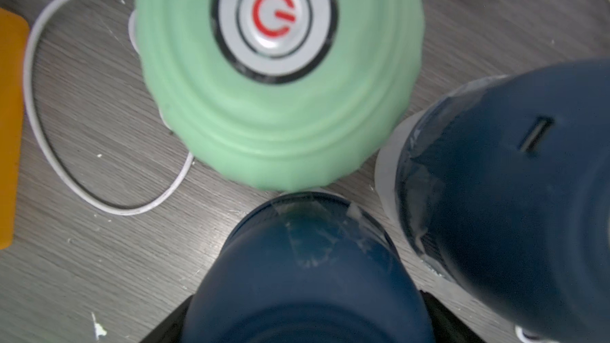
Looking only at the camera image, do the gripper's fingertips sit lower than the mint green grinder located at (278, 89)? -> yes
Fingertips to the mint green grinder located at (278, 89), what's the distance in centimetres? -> around 8.1cm
